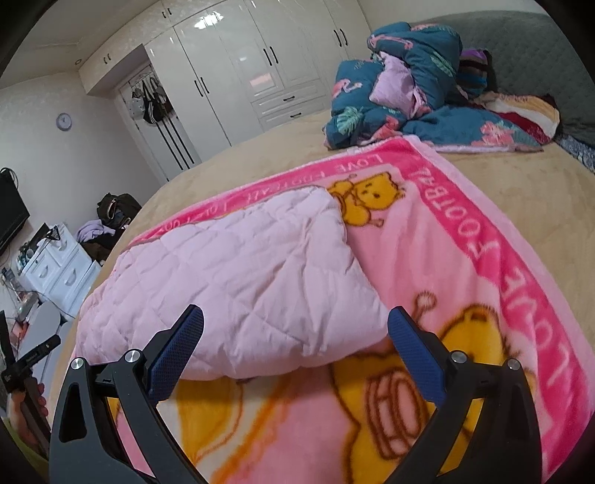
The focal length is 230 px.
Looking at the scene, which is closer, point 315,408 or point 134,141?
point 315,408

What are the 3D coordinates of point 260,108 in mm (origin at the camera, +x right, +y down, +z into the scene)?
(-388, -1476, 2155)

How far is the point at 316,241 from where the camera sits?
253mm

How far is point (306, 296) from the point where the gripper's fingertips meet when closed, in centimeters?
7.5

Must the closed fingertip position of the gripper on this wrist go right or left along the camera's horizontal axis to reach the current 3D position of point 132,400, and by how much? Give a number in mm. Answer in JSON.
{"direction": "left", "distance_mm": 49}

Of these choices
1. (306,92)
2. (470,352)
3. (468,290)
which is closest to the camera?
(470,352)

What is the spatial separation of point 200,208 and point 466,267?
71.4cm

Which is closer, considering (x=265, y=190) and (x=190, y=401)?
(x=190, y=401)

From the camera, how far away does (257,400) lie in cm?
21.6

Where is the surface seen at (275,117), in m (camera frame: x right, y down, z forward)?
(-0.229, -1.397, 2.241)

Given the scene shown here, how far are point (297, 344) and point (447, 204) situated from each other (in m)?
0.341

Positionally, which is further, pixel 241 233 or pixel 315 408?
pixel 241 233

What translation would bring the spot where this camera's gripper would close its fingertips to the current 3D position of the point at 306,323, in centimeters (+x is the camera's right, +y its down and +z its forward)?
(0.8, 3.1, 5.8)

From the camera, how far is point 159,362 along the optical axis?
0.217 ft

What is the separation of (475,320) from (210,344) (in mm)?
280

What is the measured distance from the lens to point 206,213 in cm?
64.0

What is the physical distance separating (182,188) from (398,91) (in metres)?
1.132

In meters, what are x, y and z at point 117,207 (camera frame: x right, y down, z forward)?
(-1.789, -0.370, 1.753)

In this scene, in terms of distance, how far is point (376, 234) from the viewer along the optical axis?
0.346 meters

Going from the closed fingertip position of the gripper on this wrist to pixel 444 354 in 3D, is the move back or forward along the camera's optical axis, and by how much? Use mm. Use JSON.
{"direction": "back", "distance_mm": 64}

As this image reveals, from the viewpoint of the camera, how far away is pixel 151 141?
2.622 meters

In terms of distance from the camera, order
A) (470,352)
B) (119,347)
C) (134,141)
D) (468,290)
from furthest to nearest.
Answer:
(134,141), (119,347), (468,290), (470,352)

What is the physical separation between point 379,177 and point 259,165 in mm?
566

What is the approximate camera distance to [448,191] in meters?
0.353

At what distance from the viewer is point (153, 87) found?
2.121 metres

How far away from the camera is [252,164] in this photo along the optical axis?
952mm

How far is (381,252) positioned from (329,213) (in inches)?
3.89
